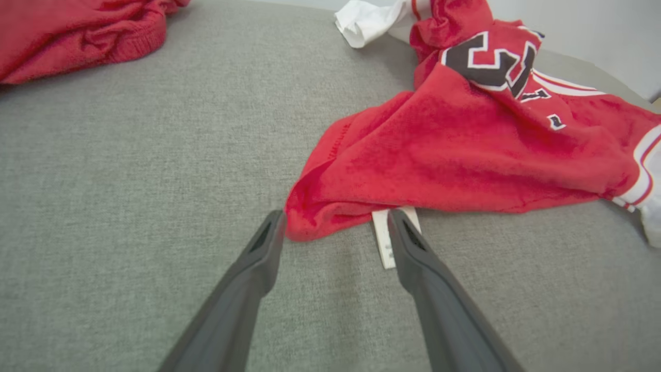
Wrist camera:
[request] How far away from the viewer does the point at (67, 335) sit? Give it in centimetres.
[reply] 9.2 centimeters
[request] How much distance lies between the point at (312, 307) and the point at (514, 229), point to point? Give it in centimetres.
[reply] 13.6 centimeters
[request] I'd like the distance from the camera to the point at (351, 315). Give it in centimetres.
[reply] 12.0 centimeters
[request] The point at (166, 181) or the point at (514, 229): which one is nearer the camera?
[reply] the point at (166, 181)
[request] distance from camera to the point at (312, 307)? Give it in centimetres.
[reply] 11.8 centimeters
